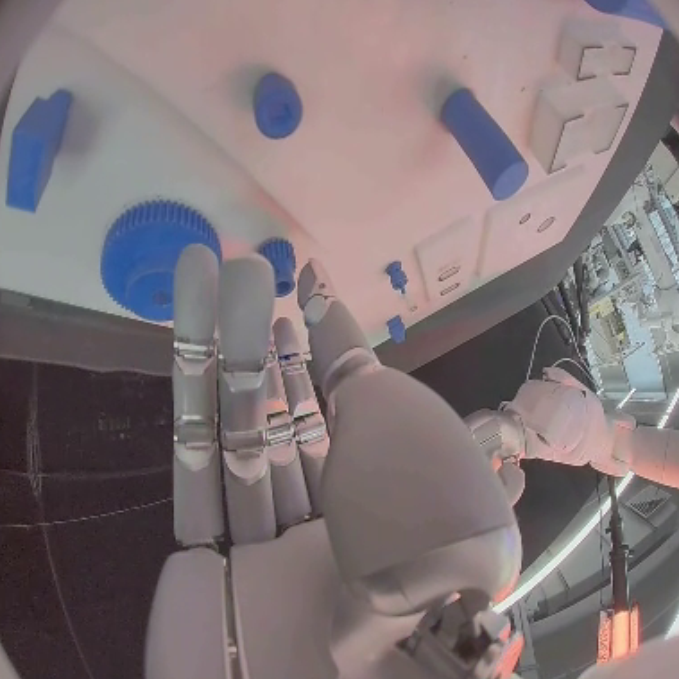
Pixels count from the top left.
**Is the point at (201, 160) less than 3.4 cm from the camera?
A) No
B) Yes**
A) No

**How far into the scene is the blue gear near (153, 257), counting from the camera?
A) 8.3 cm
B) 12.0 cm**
A) 8.3 cm

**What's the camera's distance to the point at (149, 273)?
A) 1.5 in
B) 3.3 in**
B) 3.3 in

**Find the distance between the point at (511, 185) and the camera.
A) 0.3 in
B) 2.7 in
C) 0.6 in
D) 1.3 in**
B) 2.7 in

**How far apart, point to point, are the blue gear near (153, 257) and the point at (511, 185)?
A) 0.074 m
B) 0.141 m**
B) 0.141 m

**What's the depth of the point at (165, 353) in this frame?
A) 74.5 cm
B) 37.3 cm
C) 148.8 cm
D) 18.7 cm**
D) 18.7 cm

